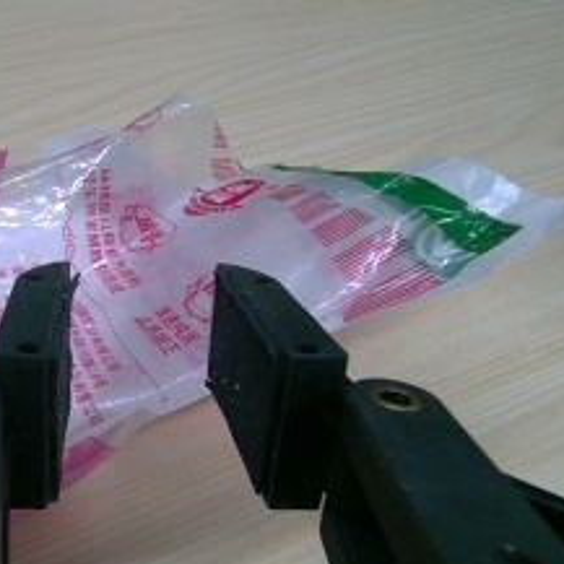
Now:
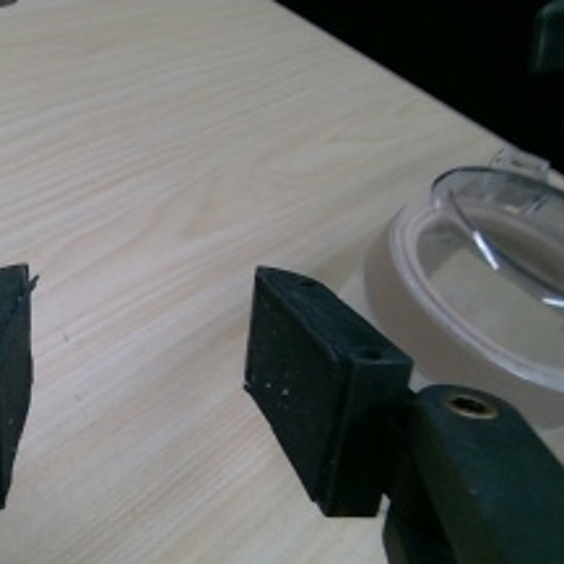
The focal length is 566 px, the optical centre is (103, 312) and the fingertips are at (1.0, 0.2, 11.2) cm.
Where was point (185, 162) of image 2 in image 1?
[543, 86]
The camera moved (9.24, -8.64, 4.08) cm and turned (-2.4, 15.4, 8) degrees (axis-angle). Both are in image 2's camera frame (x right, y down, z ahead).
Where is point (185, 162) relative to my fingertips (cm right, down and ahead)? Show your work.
Same point in image 1: (543, 86)
Lens distortion: small
Corrected for the turn = (543, 86) rotated by (2.4, -15.4, -8) degrees = (312, 50)
Parallax in x = 312 - 185 = 127 px
Pixels from centre = 312 - 103 = 209 px
Depth = (focal length * move right - pixels from centre * move ahead) / parallax = (566 * 9.24 - 209 * 4.08) / 127 = (5229.84 - 852.72) / 127 = 4377.12 / 127 = 34.5 cm
Right of the camera = (x - centre x) * depth / focal length = (185 - 103) * 34.5 / 566 = 5.0 cm
Down from the camera = (y - centre y) * depth / focal length = (162 - 312) * 34.5 / 566 = -9.1 cm
Offset = (right, down, depth) - fingertips = (5.0, -9.1, 34.5) - (1.0, 0.2, 11.2) = (4.0, -9.3, 23.3) cm
If I closed now, would that point be between the fingertips? no
